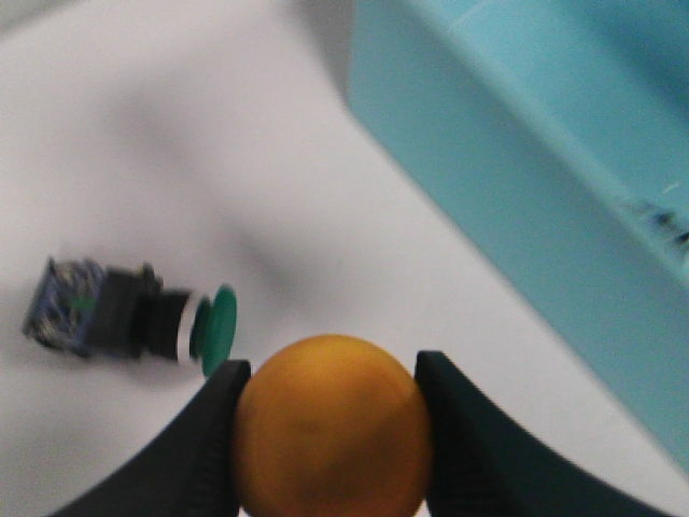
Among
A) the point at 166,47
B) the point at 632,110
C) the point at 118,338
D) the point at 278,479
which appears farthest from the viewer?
the point at 632,110

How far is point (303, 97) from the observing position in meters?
0.29

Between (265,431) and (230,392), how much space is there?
0.41 inches

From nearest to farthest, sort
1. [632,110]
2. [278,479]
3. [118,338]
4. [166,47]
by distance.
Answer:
1. [278,479]
2. [118,338]
3. [166,47]
4. [632,110]

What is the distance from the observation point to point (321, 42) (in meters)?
0.30

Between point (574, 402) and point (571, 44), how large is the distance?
20.6 cm

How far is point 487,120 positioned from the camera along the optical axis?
0.652 ft

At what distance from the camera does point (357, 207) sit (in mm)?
272

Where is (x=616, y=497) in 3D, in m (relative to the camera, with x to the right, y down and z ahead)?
(0.032, 0.031, 0.063)

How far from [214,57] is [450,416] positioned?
0.834ft

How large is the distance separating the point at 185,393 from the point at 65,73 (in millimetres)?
174

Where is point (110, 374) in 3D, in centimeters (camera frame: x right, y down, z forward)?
(-10.2, 6.1, 23.2)

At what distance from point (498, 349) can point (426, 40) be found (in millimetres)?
148

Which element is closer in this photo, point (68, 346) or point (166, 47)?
point (68, 346)

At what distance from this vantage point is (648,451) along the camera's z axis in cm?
25.2

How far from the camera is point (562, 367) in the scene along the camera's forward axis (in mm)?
259

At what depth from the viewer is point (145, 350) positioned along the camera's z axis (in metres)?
0.23

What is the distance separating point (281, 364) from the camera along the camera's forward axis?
3.67 inches

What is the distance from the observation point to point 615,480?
246 mm

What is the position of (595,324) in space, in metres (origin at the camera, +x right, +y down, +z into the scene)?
(0.108, 0.039, 0.229)

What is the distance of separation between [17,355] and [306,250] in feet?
0.44

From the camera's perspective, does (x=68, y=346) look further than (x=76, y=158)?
No

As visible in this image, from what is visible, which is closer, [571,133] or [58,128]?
[58,128]
